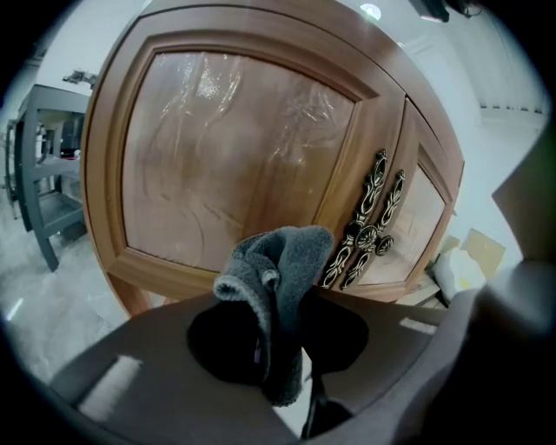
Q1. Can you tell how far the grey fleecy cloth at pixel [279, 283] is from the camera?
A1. 8.1 cm

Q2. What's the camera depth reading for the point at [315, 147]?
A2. 8.4 cm

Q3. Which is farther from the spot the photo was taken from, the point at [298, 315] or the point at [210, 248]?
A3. the point at [210, 248]

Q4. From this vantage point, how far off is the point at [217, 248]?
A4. 10.2 cm

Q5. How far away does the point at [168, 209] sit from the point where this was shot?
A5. 8.3 cm

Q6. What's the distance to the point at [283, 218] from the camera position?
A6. 10.1 cm

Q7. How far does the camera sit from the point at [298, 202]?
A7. 9.7 cm

